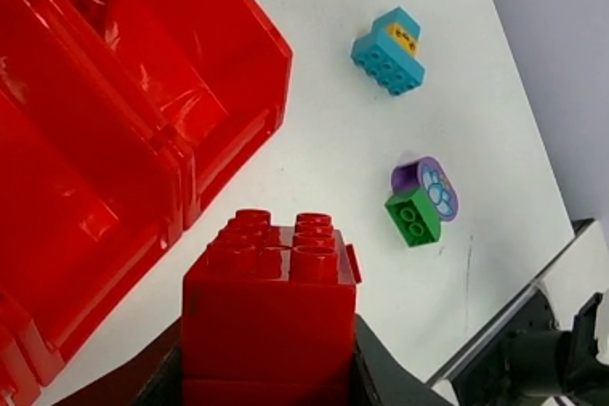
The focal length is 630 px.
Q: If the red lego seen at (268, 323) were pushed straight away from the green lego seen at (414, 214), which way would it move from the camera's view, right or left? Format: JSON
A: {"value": "left"}
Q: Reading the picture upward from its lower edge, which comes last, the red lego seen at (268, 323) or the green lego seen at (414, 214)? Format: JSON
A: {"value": "the green lego"}
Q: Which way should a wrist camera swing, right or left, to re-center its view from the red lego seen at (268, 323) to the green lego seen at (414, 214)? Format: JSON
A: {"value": "right"}
